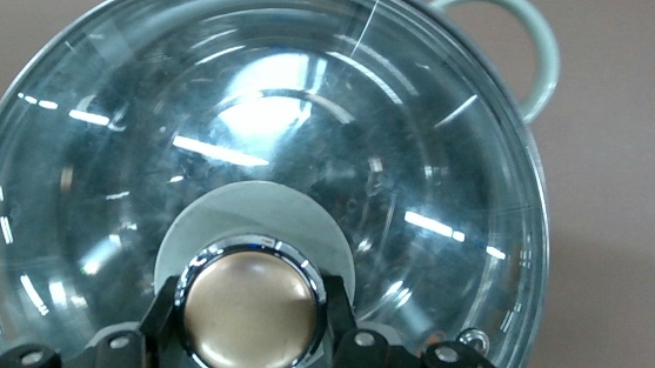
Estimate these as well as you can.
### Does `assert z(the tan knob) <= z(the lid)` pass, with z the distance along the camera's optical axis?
yes

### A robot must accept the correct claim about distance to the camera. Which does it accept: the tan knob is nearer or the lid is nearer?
the tan knob is nearer

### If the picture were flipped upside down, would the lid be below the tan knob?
yes

